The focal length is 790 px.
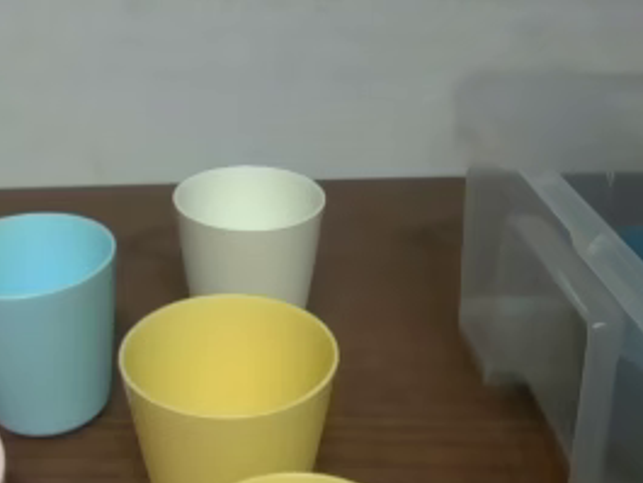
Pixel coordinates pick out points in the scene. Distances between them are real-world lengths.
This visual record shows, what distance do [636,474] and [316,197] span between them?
0.201 metres

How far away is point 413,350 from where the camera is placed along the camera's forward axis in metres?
0.425

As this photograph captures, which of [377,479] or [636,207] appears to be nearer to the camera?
[377,479]

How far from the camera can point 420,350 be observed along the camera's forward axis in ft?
1.396

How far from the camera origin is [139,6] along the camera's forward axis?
0.537 meters

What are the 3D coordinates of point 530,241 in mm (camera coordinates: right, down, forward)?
(80, 0, 311)

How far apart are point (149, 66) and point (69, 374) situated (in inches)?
11.29

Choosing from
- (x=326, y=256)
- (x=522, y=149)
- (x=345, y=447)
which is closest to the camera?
(x=522, y=149)

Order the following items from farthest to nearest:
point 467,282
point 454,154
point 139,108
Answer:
1. point 454,154
2. point 139,108
3. point 467,282

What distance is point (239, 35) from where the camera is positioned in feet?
1.823

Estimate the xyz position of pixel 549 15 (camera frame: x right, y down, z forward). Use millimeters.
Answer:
(161, -160, 583)

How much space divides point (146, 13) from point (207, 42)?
4.5 cm

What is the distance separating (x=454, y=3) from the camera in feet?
1.867

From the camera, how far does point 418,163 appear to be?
623 mm

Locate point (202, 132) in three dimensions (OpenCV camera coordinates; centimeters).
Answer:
(-8.9, -8.0, 58.5)

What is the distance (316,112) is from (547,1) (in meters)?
0.179

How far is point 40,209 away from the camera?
21.79 inches

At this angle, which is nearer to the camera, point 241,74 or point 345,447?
point 345,447

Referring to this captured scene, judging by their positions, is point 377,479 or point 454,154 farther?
point 454,154

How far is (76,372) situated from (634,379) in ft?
0.733

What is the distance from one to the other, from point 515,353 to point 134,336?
18.9 cm

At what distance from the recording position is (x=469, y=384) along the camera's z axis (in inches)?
15.81

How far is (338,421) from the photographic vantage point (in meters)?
0.371
